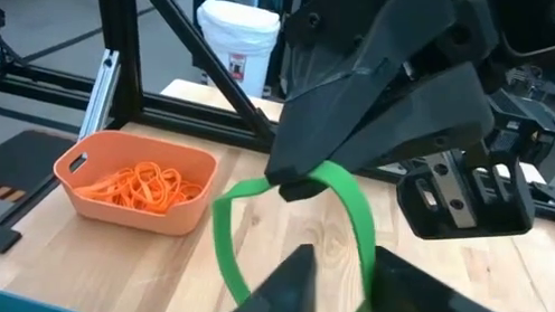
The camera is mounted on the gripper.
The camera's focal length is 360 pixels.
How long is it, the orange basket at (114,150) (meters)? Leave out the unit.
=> 0.159
